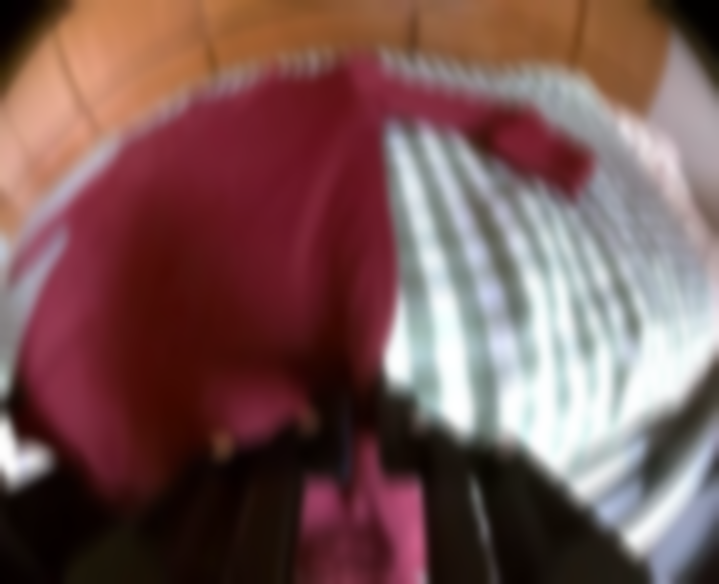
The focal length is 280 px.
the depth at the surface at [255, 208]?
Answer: approximately 16.1 cm
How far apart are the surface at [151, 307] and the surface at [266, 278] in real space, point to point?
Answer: approximately 8.0 cm
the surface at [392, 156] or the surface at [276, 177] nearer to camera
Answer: the surface at [276, 177]
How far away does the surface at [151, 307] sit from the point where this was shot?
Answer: approximately 13.5 cm
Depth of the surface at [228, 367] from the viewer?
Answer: approximately 12.2 cm
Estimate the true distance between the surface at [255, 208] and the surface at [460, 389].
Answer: approximately 15.9 cm
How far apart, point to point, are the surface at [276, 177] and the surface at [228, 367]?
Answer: approximately 12.8 cm
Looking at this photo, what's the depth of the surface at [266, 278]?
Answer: approximately 14.1 cm
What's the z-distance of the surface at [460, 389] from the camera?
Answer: approximately 13.2 cm
